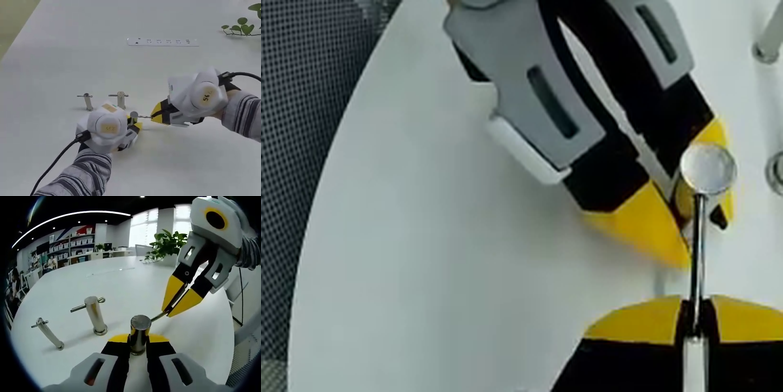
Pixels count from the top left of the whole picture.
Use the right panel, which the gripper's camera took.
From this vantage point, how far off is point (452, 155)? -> Point (452, 155) lies at roughly 8.4 in from the camera.
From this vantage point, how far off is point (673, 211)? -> Point (673, 211) lies at roughly 5.8 in from the camera.
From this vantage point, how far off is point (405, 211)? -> Point (405, 211) lies at roughly 8.1 in from the camera.
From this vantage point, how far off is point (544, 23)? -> Point (544, 23) lies at roughly 5.0 in from the camera.
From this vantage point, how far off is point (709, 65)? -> Point (709, 65) lies at roughly 8.4 in from the camera.
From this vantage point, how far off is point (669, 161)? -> Point (669, 161) lies at roughly 6.2 in from the camera.
